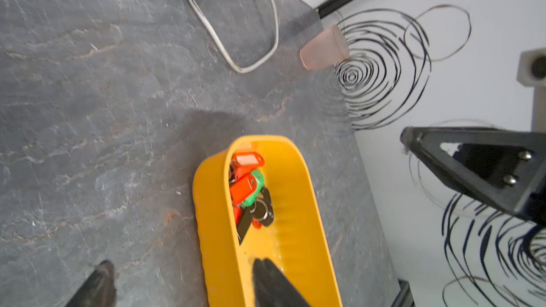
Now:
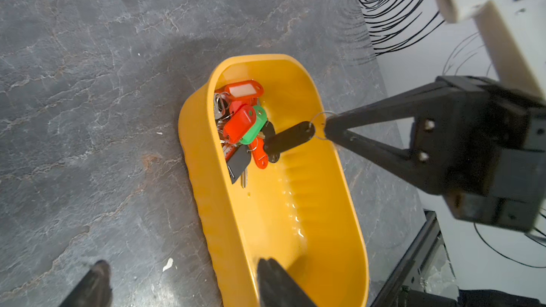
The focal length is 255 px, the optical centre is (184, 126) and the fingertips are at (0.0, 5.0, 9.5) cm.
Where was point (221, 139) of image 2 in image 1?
[231, 200]
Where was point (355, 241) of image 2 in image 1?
[335, 305]
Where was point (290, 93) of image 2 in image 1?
[285, 166]
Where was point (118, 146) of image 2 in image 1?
[146, 202]
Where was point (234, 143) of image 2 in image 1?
[237, 204]
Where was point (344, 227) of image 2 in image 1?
[325, 290]
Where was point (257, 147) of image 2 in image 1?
[255, 209]
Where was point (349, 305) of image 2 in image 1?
out of view
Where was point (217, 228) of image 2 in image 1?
[218, 280]
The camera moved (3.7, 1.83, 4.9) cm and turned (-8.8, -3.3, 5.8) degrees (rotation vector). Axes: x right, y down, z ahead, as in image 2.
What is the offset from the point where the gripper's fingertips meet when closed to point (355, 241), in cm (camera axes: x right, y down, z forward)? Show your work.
In image 1: (335, 305)
Lens distortion: small
With the camera's turn undone = (335, 305) rotated by (8.8, 3.3, -5.8) degrees = (356, 242)
Shift in x = 356 - 355 = 1 px, too small to triangulate
Estimated depth ~ 26.1 cm
Right of the camera ~ 17.6 cm
Down from the camera ~ 11.1 cm
Offset = (right, down, depth) - fingertips = (17.6, 11.1, 26.1) - (0.0, 5.0, 9.5) = (17.6, 6.1, 16.6) cm
Between the fingers? no
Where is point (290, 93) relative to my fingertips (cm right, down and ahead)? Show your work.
In image 1: (285, 166)
Lens distortion: small, but non-square pixels can throw off triangulation
Estimated depth ~ 28.5 cm
Right of the camera ~ 11.9 cm
Down from the camera ~ -3.5 cm
Offset = (right, down, depth) - fingertips = (11.9, -3.5, 28.5) - (0.0, 5.0, 9.5) = (11.9, -8.5, 19.0) cm
Between the fingers? no
